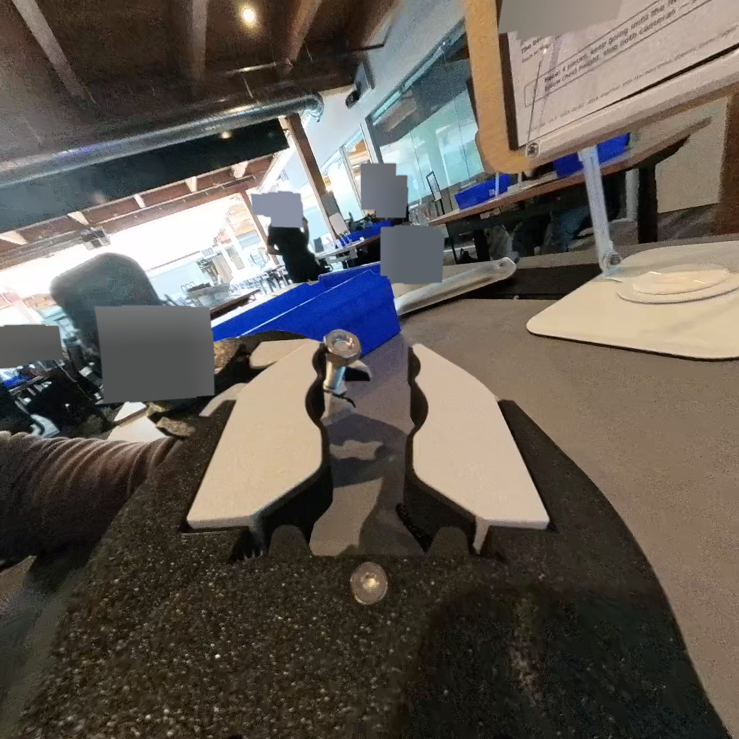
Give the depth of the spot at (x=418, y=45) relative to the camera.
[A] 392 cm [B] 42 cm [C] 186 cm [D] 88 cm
[A] 392 cm

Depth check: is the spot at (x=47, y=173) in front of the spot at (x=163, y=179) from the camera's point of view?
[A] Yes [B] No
[A] Yes

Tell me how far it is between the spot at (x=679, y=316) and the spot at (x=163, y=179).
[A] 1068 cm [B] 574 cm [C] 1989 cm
[B] 574 cm

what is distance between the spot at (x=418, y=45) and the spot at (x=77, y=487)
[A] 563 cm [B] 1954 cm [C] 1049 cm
[A] 563 cm

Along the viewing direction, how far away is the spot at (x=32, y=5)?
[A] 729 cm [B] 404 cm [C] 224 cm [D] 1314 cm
[C] 224 cm

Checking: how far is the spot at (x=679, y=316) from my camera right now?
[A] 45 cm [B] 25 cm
[B] 25 cm

